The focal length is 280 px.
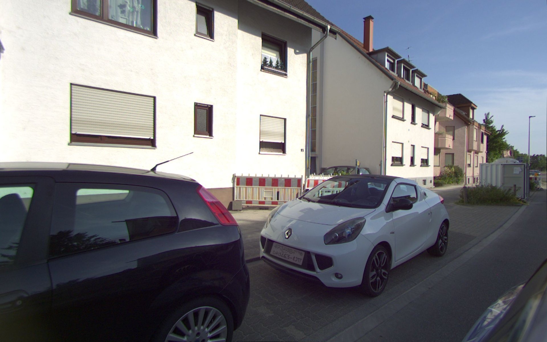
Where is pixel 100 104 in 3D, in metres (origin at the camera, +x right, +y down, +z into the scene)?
(-3.99, -1.43, 6.64)

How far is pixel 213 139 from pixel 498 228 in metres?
7.96

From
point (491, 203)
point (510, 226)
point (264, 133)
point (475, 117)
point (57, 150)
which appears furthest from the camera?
point (475, 117)

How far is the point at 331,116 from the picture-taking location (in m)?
18.3

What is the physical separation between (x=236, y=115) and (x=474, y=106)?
1468 inches

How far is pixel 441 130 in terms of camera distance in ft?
84.6

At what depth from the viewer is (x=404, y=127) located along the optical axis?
1752cm

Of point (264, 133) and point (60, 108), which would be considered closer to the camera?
point (60, 108)

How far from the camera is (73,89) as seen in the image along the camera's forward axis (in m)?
6.32

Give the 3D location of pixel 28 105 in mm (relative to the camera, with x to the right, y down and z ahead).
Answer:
(-4952, -1231, 5798)

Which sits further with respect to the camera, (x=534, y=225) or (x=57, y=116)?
(x=534, y=225)

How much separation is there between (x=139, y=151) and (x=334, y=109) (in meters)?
13.4

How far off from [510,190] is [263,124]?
14.0 metres

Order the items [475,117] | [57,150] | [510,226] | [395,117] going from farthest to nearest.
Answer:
[475,117] → [395,117] → [510,226] → [57,150]

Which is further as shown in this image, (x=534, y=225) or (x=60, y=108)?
(x=534, y=225)

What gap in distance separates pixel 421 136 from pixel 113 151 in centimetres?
1948

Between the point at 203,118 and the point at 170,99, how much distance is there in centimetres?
107

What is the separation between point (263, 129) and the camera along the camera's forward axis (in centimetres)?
986

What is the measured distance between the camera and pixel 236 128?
918 centimetres

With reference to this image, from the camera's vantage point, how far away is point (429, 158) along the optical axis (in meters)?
21.3

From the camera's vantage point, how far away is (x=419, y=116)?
19509 millimetres

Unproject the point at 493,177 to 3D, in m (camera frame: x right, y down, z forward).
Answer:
(12.22, 0.51, 15.42)

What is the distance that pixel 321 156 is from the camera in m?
18.7
